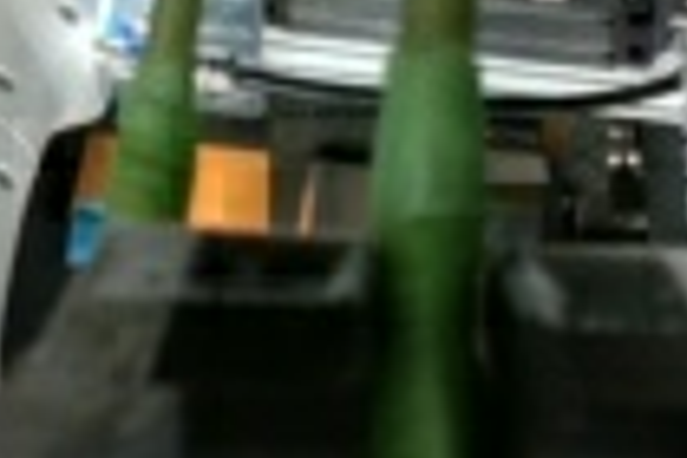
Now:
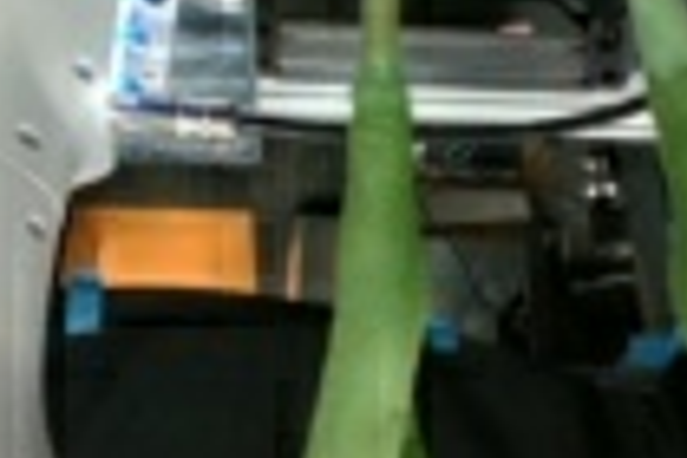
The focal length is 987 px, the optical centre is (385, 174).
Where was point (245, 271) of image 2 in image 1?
[258, 212]
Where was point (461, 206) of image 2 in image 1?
hidden
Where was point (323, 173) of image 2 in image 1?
[343, 120]
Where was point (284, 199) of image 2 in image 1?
[302, 143]
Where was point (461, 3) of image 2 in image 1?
out of view
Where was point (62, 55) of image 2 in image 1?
out of view
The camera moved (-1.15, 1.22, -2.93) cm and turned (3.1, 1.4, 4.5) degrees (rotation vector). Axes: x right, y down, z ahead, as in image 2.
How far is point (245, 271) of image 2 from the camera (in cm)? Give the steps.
Same point in image 1: (258, 212)
Lens distortion: small
Without the rotation = (258, 212) rotated by (-3.1, -1.4, -4.5) degrees = (238, 277)
Parallax in x = 238 − 245 = -7 px, too small to triangulate
Depth by eye ≈ 231.5 cm
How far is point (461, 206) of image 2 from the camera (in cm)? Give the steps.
Same point in image 1: hidden, so can't triangulate
Depth by eye ≈ 170.9 cm
